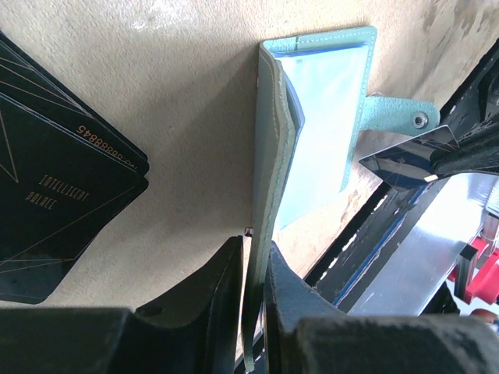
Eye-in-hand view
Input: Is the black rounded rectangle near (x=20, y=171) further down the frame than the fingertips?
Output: no
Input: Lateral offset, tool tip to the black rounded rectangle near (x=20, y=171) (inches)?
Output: 2.4 inches to the left
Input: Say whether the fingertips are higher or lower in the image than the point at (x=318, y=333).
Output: higher
